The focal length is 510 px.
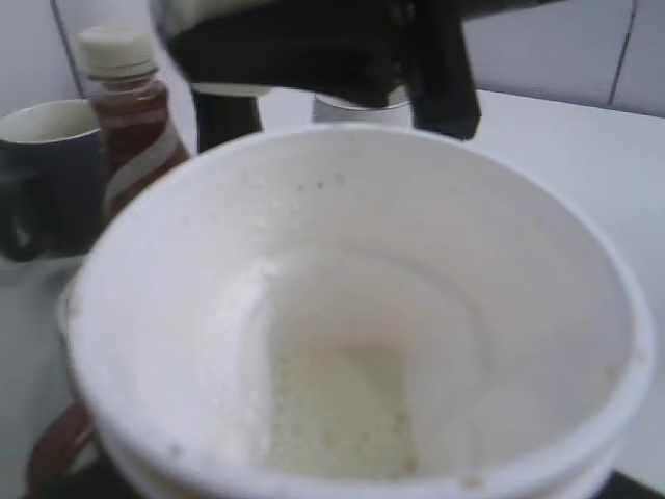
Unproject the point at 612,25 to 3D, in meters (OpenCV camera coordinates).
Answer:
(0.302, -0.223, 0.557)

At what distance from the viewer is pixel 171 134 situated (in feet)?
0.862

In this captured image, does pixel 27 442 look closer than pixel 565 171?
Yes

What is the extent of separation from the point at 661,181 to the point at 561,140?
0.100 m

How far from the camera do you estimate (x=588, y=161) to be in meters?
0.462

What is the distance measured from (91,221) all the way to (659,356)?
354mm

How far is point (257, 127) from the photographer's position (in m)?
0.418

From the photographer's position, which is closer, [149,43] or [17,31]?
[149,43]

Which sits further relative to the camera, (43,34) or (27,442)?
(43,34)

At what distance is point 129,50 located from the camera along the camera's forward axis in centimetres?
23.6

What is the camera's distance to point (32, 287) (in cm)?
33.3

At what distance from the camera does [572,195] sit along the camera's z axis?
16.27 inches

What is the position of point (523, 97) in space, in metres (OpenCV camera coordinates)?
(0.236, -0.167, 0.636)

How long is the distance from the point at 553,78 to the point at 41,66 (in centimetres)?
54.0

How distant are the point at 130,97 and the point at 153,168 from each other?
0.036 m

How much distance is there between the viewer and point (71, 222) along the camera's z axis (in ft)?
1.136

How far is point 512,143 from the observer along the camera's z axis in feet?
1.628

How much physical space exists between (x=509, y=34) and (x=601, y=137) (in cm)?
20.1

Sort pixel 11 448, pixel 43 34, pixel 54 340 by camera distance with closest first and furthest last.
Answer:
pixel 11 448 → pixel 54 340 → pixel 43 34

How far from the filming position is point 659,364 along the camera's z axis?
26.9 centimetres

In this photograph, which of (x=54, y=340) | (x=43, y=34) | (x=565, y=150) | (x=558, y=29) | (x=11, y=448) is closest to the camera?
(x=11, y=448)

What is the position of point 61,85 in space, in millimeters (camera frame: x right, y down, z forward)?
(-224, -121, 426)

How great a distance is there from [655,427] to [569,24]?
0.489 meters
